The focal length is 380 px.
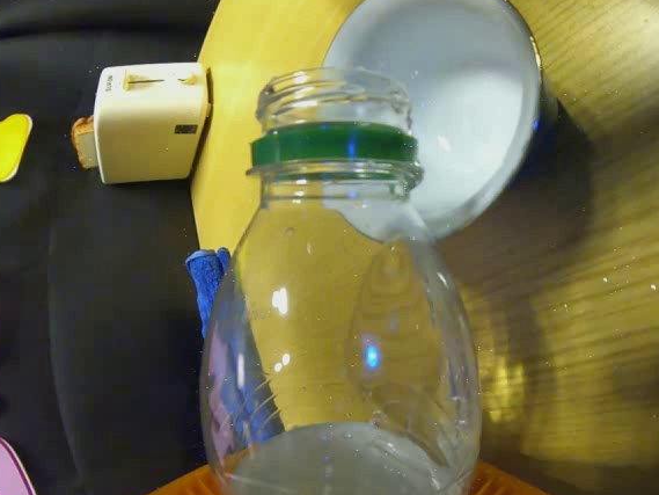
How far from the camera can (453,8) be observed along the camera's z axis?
83mm

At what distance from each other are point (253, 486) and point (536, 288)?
0.354 ft

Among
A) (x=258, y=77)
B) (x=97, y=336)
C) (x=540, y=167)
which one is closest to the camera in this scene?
(x=540, y=167)

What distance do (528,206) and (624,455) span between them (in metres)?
0.101

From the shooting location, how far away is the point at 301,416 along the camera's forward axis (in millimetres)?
70

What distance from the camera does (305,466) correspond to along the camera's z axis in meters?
0.069

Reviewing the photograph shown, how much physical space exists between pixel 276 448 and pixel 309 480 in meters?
0.012

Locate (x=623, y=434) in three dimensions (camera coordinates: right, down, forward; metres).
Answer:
(0.093, 0.064, 0.074)

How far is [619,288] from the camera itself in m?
0.083

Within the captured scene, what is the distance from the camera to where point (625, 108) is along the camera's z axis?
74 mm

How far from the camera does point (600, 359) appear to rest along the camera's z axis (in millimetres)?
87

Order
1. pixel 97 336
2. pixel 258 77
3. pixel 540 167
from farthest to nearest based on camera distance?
pixel 97 336 > pixel 258 77 > pixel 540 167

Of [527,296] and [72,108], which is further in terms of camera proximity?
[72,108]

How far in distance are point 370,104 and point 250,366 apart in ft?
0.232

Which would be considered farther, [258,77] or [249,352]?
[258,77]

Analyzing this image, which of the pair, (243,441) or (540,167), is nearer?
(243,441)

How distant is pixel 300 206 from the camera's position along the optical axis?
0.080 metres

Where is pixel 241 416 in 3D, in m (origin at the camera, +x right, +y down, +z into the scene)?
(-0.020, 0.042, 0.072)

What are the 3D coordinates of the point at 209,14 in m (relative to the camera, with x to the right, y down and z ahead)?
(-0.218, -0.488, 0.523)

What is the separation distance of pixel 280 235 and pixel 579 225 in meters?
0.088

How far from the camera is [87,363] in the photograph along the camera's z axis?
1.171 feet

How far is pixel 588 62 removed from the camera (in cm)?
8.1

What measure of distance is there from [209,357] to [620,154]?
127 mm
